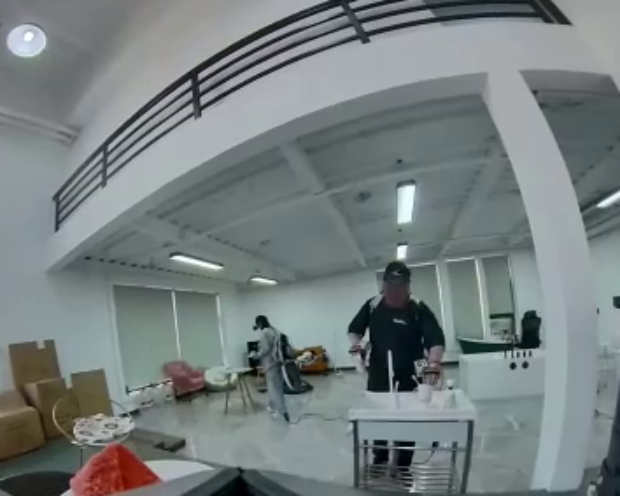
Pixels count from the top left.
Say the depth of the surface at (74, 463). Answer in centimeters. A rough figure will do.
112
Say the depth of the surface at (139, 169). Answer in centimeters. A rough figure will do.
215
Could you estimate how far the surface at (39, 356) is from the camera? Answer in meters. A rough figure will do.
2.01
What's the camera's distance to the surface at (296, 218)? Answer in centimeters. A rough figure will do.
373
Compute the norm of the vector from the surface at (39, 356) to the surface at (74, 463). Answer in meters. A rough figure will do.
1.76
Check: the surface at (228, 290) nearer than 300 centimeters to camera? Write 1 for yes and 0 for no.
0
